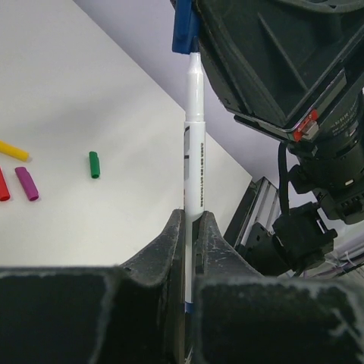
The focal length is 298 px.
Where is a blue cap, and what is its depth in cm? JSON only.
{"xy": [185, 26], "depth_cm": 12.3}
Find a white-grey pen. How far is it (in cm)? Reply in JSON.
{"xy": [194, 136], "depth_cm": 13.4}
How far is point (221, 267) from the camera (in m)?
0.081
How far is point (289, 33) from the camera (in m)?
0.152
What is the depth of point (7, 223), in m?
0.300
